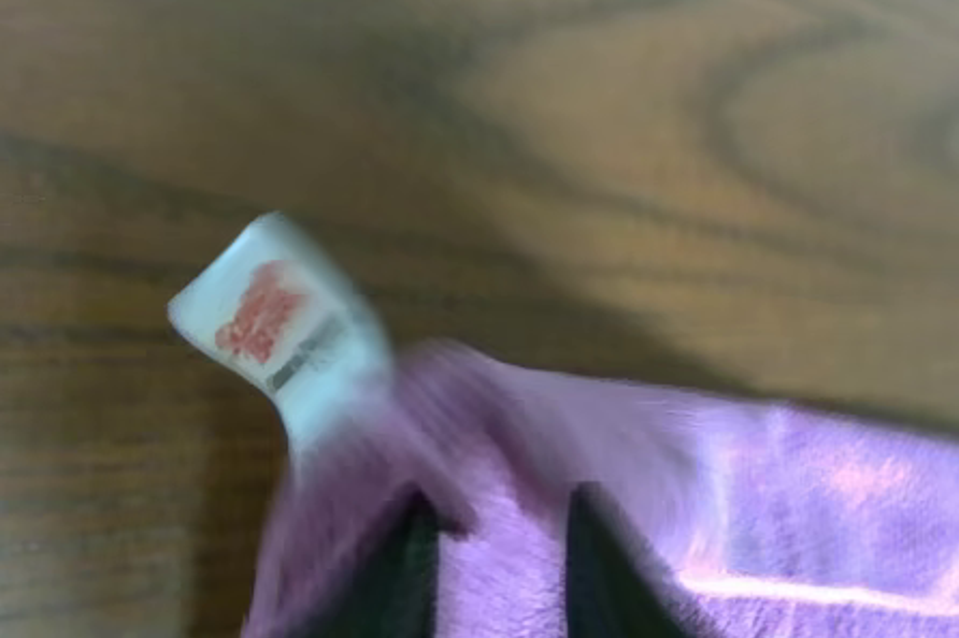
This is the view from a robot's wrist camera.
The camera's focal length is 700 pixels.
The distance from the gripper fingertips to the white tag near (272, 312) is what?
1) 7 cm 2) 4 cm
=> 1
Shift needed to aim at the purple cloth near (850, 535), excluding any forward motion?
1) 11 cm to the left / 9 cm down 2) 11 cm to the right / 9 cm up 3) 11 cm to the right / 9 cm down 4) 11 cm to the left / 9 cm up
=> 3
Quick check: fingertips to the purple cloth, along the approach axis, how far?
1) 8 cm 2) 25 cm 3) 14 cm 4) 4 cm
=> 1
